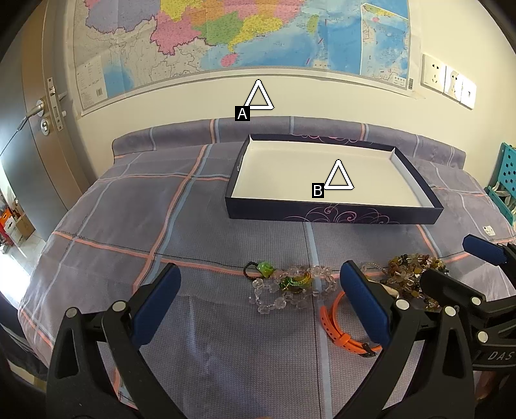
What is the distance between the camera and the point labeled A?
~14.6 inches.
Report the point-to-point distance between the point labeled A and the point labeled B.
~9.4 inches.
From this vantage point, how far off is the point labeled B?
~11.5 inches.
